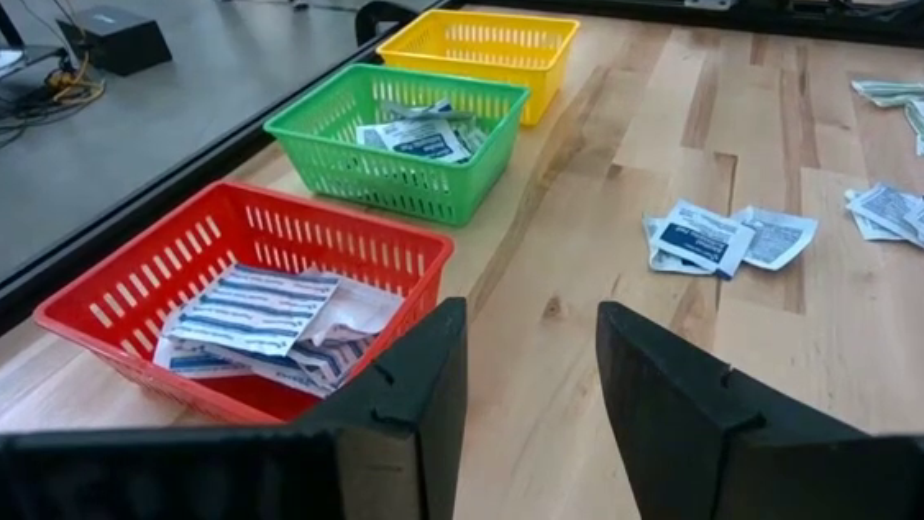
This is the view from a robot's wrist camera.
Operator: i need the depth for the red basket at x=248, y=225
Robot: Around 30.4 centimetres.
Operator: Would the green basket at x=435, y=191 remain out ahead of the end effector after it moves 30 centimetres forward? Return a boolean.
Robot: false
Operator: how far is the green basket at x=435, y=191 off the gripper centerline, left or right?
Robot: Roughly 4.3 centimetres left for the green basket at x=435, y=191.
